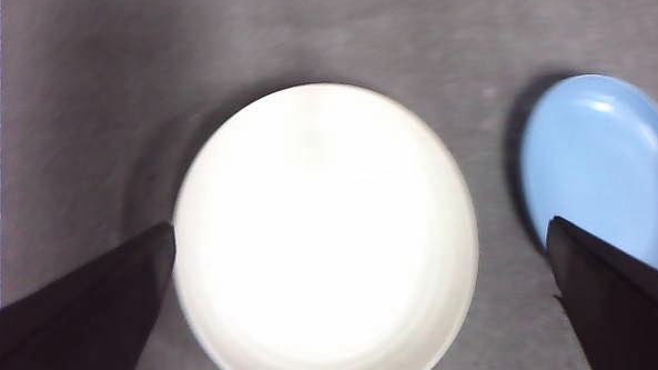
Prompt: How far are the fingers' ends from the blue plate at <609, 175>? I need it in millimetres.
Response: 397 millimetres

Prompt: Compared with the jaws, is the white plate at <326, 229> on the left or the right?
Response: Left

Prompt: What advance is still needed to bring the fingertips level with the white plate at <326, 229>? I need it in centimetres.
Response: 19.4 centimetres

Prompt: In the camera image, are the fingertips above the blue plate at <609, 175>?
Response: No

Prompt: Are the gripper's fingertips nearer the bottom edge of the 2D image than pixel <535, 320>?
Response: No

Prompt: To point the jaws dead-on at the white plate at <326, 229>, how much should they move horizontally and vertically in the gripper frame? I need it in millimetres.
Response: Left: 26 millimetres and down: 127 millimetres

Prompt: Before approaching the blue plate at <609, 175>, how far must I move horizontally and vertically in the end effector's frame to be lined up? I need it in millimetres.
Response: Right: 219 millimetres and down: 140 millimetres

